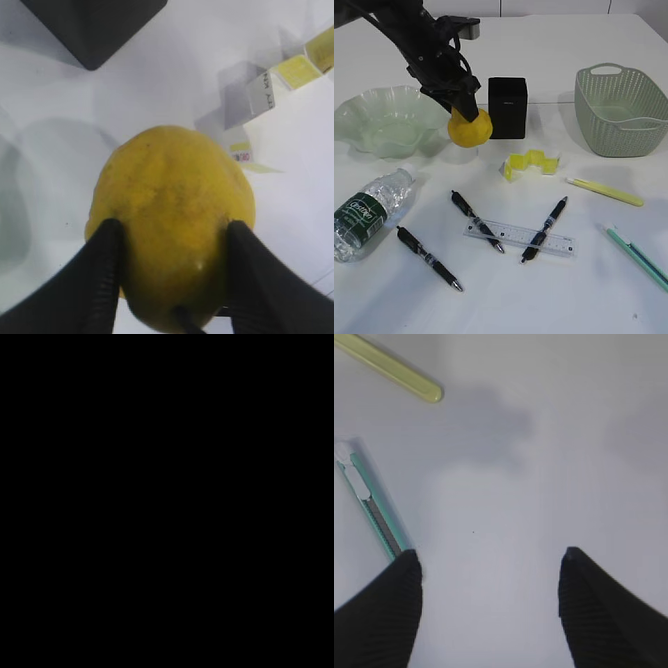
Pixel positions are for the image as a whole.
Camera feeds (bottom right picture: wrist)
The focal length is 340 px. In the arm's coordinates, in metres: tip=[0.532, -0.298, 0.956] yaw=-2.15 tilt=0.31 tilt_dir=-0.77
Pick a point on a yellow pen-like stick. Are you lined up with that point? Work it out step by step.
Yellow pen-like stick: pixel (382, 366)
Where the gripper would land: (472, 491)
Offset right in the picture: about -0.070 m
Offset up in the picture: about 0.099 m
Picture right, in the arm's axes = (cos(yaw), sin(yaw)) = (cos(-2.15), sin(-2.15)) = (-0.547, -0.837)
Picture up, in the arm's axes = (-sin(yaw), cos(yaw)) = (0.837, -0.547)
Move = offset right * picture right + offset up * picture up = -0.070 * (-0.547, -0.837) + 0.099 * (0.837, -0.547) = (0.121, 0.004) m
Goal = tip + move = (0.532, -0.298) + (0.121, 0.004) = (0.653, -0.294) m
Distance to move = sqrt(0.121^2 + 0.004^2) = 0.121 m
Lined up (within 0.02 m)? 0.121 >= 0.02, so no
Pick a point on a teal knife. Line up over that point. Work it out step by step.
Teal knife: pixel (372, 500)
Where the gripper would land: (472, 491)
Offset right in the picture: about -0.079 m
Offset up in the picture: about -0.004 m
Picture right, in the arm's axes = (cos(yaw), sin(yaw)) = (cos(-2.15), sin(-2.15)) = (-0.547, -0.837)
Picture up, in the arm's axes = (-sin(yaw), cos(yaw)) = (0.837, -0.547)
Move = offset right * picture right + offset up * picture up = -0.079 * (-0.547, -0.837) + (-0.004) * (0.837, -0.547) = (0.040, 0.068) m
Goal = tip + move = (0.532, -0.298) + (0.040, 0.068) = (0.572, -0.230) m
Distance to move = sqrt(0.040^2 + 0.068^2) = 0.079 m
Lined up already (within 0.02 m)? 0.079 >= 0.02, so no
